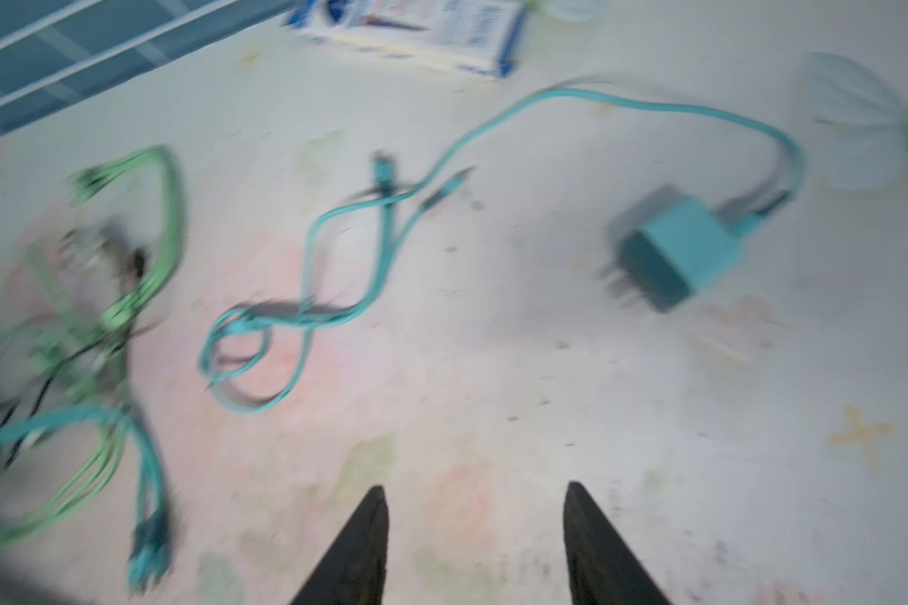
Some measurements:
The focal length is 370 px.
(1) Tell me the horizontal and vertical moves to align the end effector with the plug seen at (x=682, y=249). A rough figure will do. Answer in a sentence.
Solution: The horizontal and vertical correction to target the plug seen at (x=682, y=249) is 11cm to the right and 2cm up.
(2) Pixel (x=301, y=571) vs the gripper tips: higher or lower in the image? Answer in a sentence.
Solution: In the image, pixel (x=301, y=571) appears lower than the gripper tips.
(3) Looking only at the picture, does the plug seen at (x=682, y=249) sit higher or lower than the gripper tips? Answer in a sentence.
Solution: In the picture, the plug seen at (x=682, y=249) appears higher than the gripper tips.
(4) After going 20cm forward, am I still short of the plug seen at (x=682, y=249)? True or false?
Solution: false
